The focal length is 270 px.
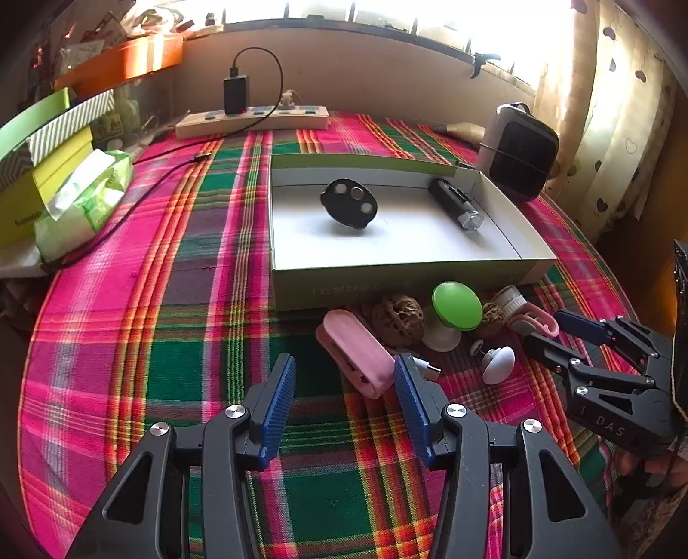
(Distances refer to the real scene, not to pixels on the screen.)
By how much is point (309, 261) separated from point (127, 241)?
169 mm

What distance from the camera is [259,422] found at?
72mm

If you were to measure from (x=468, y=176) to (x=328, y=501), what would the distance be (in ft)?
1.074

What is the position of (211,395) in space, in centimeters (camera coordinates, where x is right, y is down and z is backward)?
(-6.9, 5.4, -11.9)

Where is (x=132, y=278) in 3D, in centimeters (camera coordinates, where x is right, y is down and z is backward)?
(-15.8, -1.1, -15.3)

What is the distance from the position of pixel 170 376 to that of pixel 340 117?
1.653ft

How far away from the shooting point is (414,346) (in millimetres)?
153

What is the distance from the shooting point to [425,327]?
0.511ft

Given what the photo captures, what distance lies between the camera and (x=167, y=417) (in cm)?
10.6

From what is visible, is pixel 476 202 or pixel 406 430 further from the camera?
pixel 476 202

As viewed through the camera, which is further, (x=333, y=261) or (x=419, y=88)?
(x=419, y=88)

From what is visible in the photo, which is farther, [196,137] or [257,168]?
[196,137]

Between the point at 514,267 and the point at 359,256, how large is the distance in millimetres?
121

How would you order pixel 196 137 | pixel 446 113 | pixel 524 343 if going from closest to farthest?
1. pixel 524 343
2. pixel 196 137
3. pixel 446 113

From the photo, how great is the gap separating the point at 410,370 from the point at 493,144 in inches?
13.26

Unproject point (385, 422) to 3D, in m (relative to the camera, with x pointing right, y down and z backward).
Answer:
(0.022, 0.067, -0.124)

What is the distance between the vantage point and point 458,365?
15.0 cm

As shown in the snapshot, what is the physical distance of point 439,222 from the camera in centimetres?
23.7

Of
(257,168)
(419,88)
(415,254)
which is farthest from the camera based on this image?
(419,88)

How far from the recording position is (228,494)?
43 millimetres

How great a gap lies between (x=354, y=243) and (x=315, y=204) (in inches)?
2.26

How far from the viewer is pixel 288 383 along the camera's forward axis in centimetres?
10.4

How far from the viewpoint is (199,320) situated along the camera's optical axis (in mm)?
144
